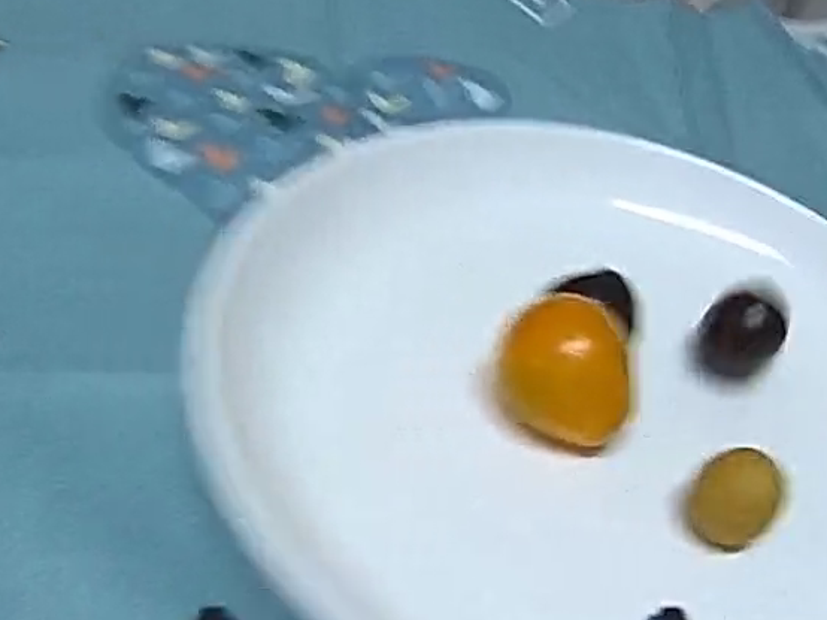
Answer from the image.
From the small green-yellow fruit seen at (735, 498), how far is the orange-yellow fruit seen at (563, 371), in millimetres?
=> Around 57 millimetres, point to point.
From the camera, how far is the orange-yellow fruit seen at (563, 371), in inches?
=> Estimated at 9.6 inches.
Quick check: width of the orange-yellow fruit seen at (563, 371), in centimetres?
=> Maybe 3.8 centimetres.
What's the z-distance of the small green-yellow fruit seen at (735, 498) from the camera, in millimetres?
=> Roughly 233 millimetres.
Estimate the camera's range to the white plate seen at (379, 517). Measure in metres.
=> I'd say 0.232 metres.
